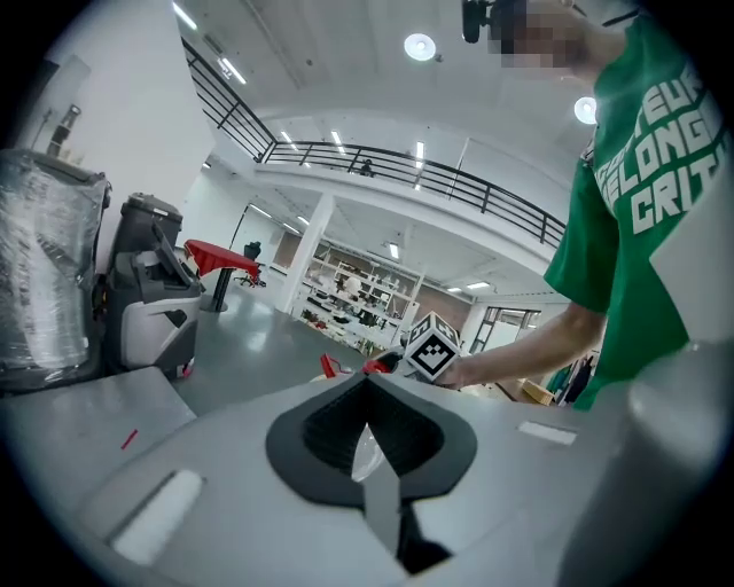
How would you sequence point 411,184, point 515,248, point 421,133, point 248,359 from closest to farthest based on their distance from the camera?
point 248,359
point 515,248
point 411,184
point 421,133

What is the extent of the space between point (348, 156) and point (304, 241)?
2227 millimetres

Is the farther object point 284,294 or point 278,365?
point 284,294

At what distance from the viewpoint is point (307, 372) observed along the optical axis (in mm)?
1714

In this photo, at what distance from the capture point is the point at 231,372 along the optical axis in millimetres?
1151

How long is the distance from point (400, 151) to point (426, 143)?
3.266ft

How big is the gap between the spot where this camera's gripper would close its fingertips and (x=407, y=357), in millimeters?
167

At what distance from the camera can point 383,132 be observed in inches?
168.12

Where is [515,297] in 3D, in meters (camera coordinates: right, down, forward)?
(4.829, 0.193, 4.650)

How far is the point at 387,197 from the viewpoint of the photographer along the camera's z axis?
2711 millimetres

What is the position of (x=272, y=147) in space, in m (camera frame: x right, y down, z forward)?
(-2.541, -3.899, 3.547)

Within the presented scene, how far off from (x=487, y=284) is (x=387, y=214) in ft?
10.576

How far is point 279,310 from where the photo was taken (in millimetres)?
3067

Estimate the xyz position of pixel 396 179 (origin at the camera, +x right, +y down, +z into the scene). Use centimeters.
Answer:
(55.7, -212.3, 293.3)

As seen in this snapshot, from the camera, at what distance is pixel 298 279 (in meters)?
3.036

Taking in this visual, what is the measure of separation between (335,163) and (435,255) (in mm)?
3448

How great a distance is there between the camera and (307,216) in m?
5.528

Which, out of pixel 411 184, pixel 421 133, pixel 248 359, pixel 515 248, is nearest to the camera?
pixel 248 359

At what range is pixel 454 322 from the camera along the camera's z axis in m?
6.975

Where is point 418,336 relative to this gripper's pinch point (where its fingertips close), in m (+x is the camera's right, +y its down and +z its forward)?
(0.075, 0.020, 0.162)

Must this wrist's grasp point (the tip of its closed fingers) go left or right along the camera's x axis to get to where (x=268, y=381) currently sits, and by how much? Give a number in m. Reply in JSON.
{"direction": "left", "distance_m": 0.856}

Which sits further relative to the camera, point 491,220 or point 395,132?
point 395,132

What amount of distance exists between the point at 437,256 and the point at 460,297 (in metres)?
3.268

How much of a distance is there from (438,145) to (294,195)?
4.412 m

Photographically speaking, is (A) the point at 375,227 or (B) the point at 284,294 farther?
(A) the point at 375,227

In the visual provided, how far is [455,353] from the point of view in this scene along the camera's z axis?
0.244 meters

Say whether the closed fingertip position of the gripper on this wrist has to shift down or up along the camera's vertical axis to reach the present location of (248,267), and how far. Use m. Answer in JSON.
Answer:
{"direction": "up", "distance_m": 0.361}
